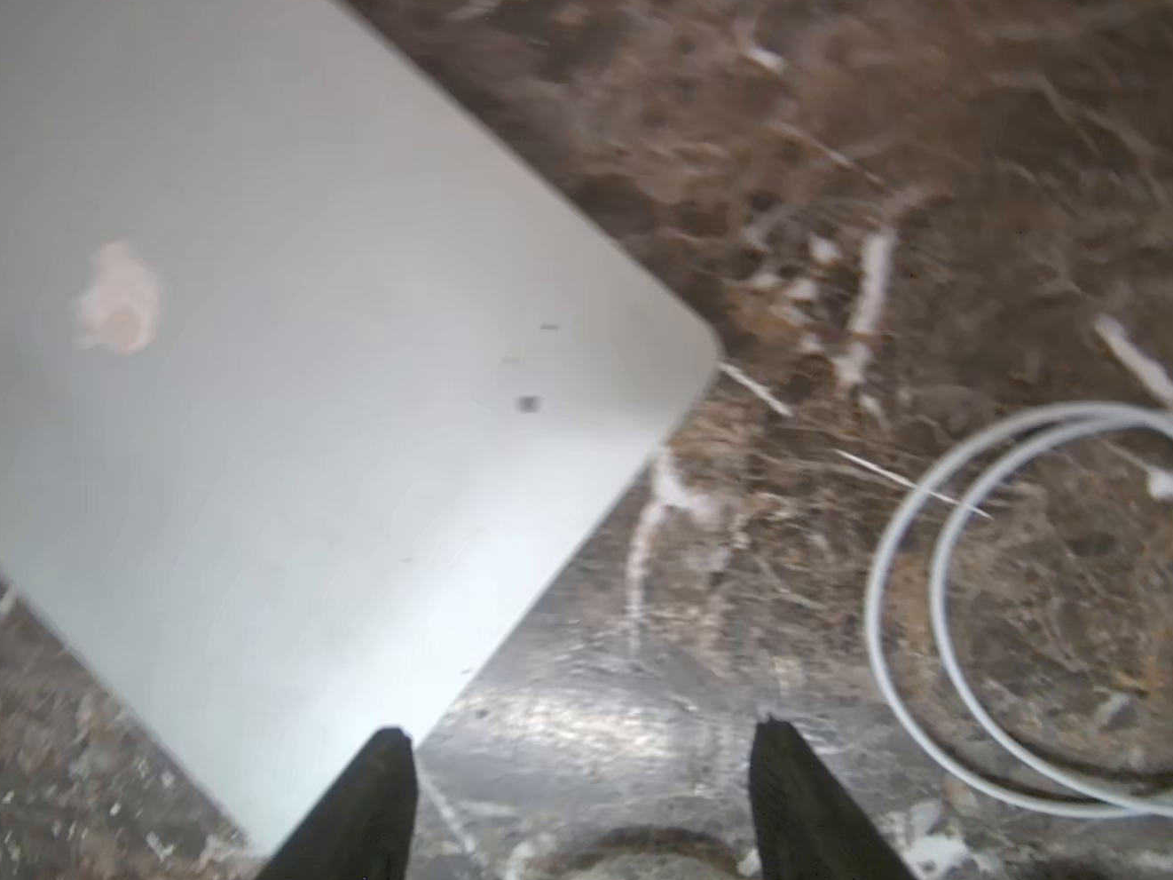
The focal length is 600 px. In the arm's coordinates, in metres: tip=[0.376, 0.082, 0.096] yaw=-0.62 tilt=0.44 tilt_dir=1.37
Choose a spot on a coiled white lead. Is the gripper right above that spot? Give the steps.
Coiled white lead: at (1096, 415)
Spot straight below the gripper: (638, 579)
Gap right in the picture ≈ 0.114 m
Gap up in the picture ≈ 0.048 m
Picture right, in the arm's axes = (cos(yaw), sin(yaw)) = (cos(-0.62), sin(-0.62)) = (0.814, -0.581)
Picture up, in the arm's axes = (-sin(yaw), cos(yaw)) = (0.581, 0.814)
Move = gap right × picture right + gap up × picture up = 0.114 × (0.814, -0.581) + 0.048 × (0.581, 0.814) = (0.121, -0.027) m
Target = tip + move = (0.376, 0.082) + (0.121, -0.027) = (0.497, 0.055) m
Length of the move = √(0.121² + (-0.027)²) = 0.124 m
Lined up (within 0.02 m)? 0.124 ≥ 0.02, so no
